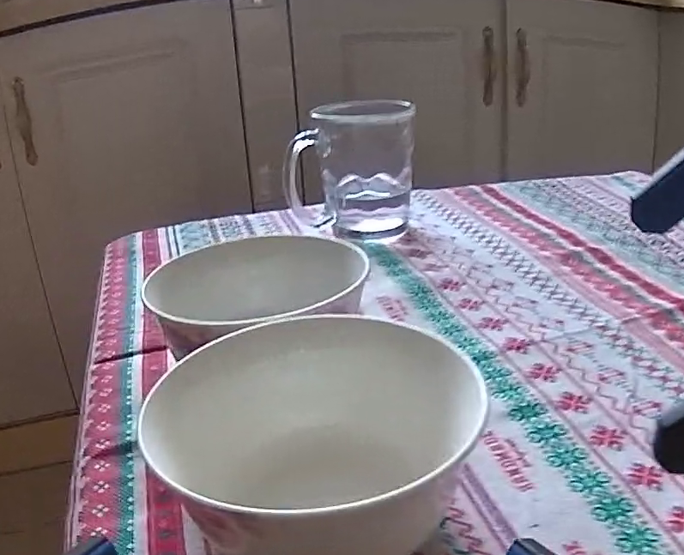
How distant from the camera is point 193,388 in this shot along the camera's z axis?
0.719ft

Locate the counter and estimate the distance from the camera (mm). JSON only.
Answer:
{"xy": [578, 350], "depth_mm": 316}

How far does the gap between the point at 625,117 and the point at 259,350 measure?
3.841 ft

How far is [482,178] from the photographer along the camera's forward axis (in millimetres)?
1149

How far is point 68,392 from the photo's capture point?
1055 millimetres

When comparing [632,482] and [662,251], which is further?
[662,251]

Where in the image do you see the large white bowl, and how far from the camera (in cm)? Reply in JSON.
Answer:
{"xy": [311, 444], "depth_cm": 23.6}

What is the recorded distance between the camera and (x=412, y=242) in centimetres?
47.2

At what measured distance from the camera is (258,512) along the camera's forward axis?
0.484ft

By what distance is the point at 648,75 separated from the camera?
115.8 cm

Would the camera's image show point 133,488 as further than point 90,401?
No

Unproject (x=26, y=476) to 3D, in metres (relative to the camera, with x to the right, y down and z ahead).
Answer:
(-0.596, 0.356, 1.056)

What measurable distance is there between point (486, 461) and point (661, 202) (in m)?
0.120

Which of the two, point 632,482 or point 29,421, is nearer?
point 632,482

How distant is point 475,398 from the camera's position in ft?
0.635

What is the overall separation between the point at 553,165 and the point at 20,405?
108.4 centimetres

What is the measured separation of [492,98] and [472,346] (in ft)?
2.867

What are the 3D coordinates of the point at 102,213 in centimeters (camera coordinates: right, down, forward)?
(-37.8, -11.3, 97.3)

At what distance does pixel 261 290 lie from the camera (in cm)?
34.0
